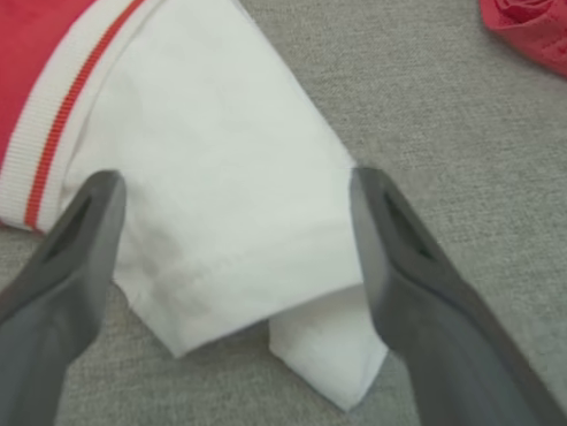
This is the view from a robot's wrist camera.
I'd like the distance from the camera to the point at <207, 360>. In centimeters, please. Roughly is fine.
14 centimeters
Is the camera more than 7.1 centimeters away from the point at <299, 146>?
yes
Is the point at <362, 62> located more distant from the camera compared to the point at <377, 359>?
yes
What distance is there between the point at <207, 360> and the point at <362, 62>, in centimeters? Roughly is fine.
12 centimeters
